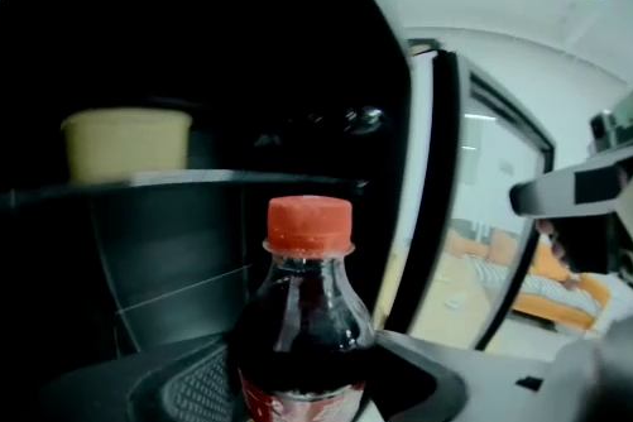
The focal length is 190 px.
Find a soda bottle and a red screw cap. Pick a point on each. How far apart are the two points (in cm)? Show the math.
Soda bottle: pixel (305, 331), depth ≈ 7.9 cm
Red screw cap: pixel (310, 224), depth ≈ 8.0 cm
Offset in the image plane ≈ 4.7 cm
Depth offset = 8.0 - 7.9 = 0.1 cm
Total distance = √(offset in the image plane² + depth offset²) = √(4.7² + 0.1²) = 4.7 cm
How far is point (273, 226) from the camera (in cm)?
8.7
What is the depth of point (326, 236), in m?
0.080
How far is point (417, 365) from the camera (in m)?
0.065
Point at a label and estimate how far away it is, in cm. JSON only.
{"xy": [296, 407], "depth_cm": 7.7}
